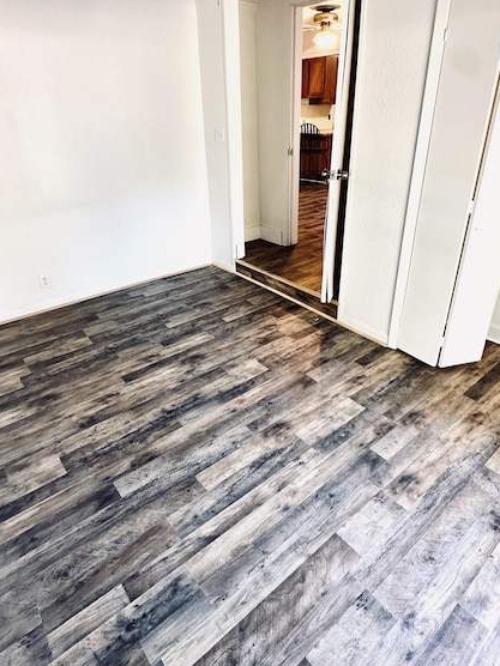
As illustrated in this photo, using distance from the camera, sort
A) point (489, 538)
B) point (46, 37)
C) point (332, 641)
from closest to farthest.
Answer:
point (332, 641) < point (489, 538) < point (46, 37)

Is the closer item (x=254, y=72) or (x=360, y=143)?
(x=360, y=143)

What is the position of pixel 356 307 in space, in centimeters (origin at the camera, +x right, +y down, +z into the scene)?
(79, -20, 303)

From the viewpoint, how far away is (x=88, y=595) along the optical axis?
157 centimetres

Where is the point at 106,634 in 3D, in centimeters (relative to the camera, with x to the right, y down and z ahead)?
(-48, 99, 147)

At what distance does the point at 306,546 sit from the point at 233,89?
3.39 meters

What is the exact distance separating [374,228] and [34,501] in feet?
7.93

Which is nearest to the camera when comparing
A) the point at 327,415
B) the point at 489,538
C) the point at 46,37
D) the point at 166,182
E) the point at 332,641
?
the point at 332,641

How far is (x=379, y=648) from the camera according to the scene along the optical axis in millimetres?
1394

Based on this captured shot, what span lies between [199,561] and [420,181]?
222 centimetres

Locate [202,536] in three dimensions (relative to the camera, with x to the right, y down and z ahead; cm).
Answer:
(-19, 81, 175)

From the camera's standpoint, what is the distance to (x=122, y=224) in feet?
12.2

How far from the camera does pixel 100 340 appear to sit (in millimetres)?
3107

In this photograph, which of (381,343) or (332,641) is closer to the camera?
(332,641)

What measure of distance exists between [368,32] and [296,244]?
2.42 m

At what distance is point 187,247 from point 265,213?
1031 mm

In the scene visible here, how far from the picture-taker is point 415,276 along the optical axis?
8.39 feet

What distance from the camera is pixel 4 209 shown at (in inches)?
122

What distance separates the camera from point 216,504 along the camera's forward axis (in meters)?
1.87

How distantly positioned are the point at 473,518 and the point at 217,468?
1.13 m

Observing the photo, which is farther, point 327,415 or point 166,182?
point 166,182

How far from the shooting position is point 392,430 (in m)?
2.21

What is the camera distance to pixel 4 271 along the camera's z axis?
326 centimetres
